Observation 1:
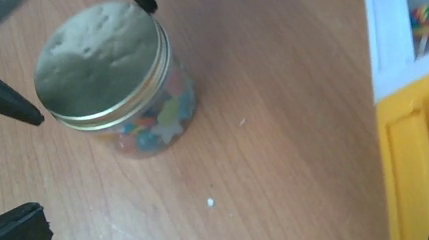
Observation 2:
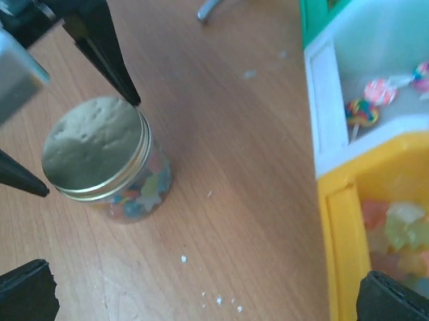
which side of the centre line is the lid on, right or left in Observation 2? Left.
